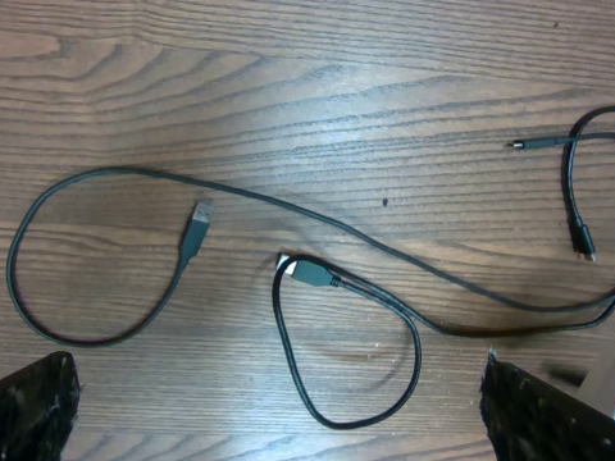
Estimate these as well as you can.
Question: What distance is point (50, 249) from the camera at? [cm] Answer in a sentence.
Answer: Point (50, 249) is at a depth of 28 cm.

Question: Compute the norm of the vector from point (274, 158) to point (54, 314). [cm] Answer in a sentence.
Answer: The real-world distance between point (274, 158) and point (54, 314) is approximately 19 cm.

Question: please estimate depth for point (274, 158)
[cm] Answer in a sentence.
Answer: The range from the camera to point (274, 158) is 29 cm.

